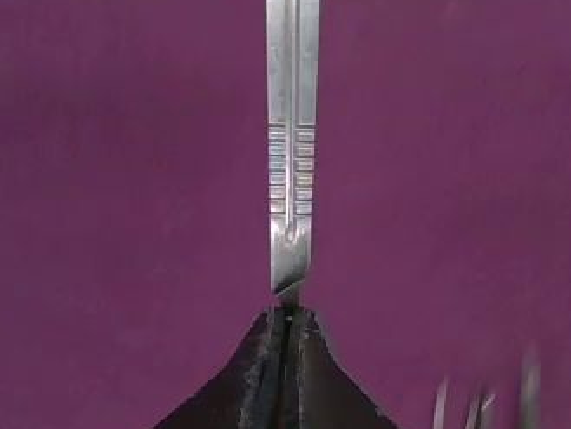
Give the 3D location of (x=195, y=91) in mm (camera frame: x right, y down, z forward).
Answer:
(-35, -48, 265)

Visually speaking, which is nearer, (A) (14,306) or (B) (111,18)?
(B) (111,18)

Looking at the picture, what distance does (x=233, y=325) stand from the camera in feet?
0.946

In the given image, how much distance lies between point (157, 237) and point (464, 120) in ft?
0.434

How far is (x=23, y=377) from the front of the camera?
11.71 inches

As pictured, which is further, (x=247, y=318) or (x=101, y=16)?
(x=247, y=318)

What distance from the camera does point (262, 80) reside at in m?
0.263

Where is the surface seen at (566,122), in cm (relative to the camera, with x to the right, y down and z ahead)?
(11.2, -3.7, 26.3)

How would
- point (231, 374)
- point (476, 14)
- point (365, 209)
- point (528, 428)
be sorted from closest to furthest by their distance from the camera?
point (231, 374), point (476, 14), point (365, 209), point (528, 428)

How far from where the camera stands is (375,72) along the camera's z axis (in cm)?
26.0

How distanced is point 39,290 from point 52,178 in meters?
0.049

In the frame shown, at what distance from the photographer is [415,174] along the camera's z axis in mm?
270

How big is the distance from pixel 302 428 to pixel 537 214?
0.708ft

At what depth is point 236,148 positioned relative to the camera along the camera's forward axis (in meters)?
0.270

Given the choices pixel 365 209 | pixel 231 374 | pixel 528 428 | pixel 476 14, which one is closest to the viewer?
pixel 231 374

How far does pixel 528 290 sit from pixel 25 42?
0.225 meters

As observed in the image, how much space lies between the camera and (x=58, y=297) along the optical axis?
0.288m

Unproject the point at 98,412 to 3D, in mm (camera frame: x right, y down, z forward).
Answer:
(-81, 86, 300)

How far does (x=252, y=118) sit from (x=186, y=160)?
0.031 m

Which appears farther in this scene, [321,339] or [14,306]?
[14,306]

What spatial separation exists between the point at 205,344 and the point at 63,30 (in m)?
0.138

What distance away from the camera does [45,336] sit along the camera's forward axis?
292 millimetres

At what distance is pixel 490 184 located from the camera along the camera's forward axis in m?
0.270
